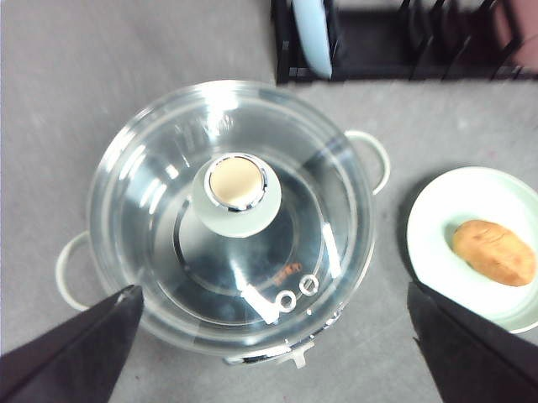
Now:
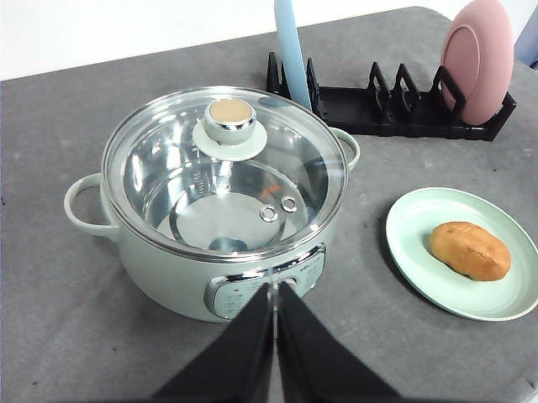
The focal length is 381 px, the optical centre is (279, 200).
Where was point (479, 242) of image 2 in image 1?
[507, 253]
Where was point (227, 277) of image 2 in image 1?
[245, 359]
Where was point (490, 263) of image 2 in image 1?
[513, 276]
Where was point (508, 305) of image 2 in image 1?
[523, 308]
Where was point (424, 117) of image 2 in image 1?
[466, 51]
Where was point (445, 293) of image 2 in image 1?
[461, 295]
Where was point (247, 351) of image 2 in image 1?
on the gripper
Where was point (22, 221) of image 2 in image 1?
[14, 234]
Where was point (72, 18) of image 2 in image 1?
out of view
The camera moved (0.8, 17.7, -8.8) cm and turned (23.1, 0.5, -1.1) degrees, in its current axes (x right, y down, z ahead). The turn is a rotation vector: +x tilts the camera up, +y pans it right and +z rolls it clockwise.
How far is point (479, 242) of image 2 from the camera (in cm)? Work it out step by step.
Match in image 1: (507, 253)
Lens distortion: small
Corrected for the turn = (507, 253) rotated by (-23.1, -0.5, 1.1) degrees = (535, 434)
Disparity in y = 434 - 242 = 192 px
Pixels from centre = 434 - 200 = 234 px
Depth = (focal length × move down - pixels from centre × move ahead) / disparity = (381 × 17.7 - 234 × (-8.8)) / 192 = (6743.7 - (-2059.2)) / 192 = 8802.9 / 192 = 45.8 cm
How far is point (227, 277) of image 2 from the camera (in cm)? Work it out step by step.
Match in image 1: (245, 359)
Lens distortion: small
Corrected for the turn = (245, 359) rotated by (-23.1, -0.5, 1.1) degrees = (224, 590)
Disparity in y = 590 - 277 = 313 px
Pixels from centre = 590 - 200 = 390 px
Depth = (focal length × move down - pixels from centre × move ahead) / disparity = (381 × 17.7 - 390 × (-8.8)) / 313 = (6743.7 - (-3432)) / 313 = 10175.7 / 313 = 32.5 cm
